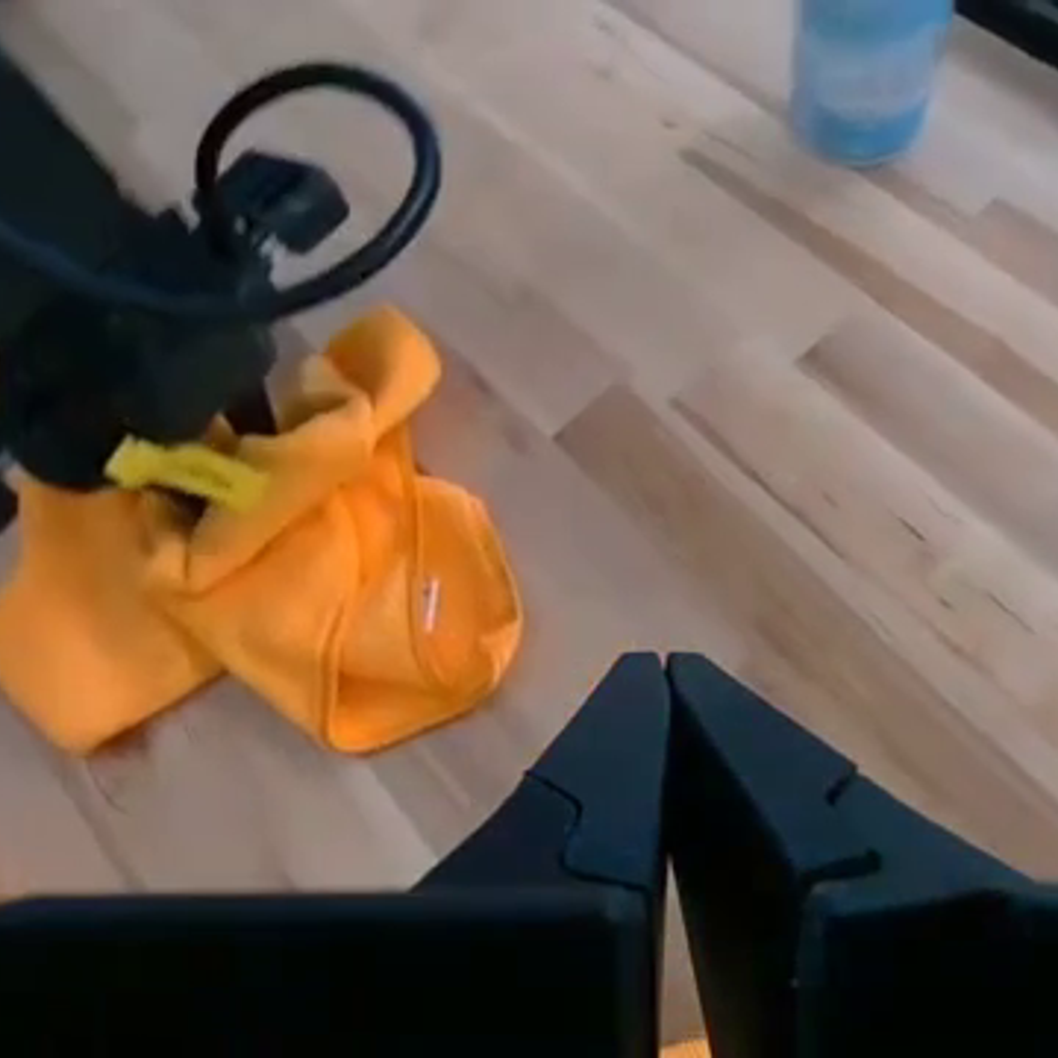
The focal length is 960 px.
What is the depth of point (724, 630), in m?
0.34
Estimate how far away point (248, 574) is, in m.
0.35
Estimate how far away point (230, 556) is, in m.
0.34
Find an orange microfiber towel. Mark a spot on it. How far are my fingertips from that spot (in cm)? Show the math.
Where the fingertips would meet: at (674, 693), depth ≈ 10.9 cm
Orange microfiber towel: at (333, 592), depth ≈ 34.8 cm
Ahead = object depth − fingertip depth = 34.8 − 10.9 = 23.9 cm
Right of the fingertips ≈ -10.1 cm
Down from the fingertips ≈ 0.4 cm
Distance = √(ahead² + right² + down²) = √(23.9² + (-10.1)² + 0.4²) = 25.9 cm
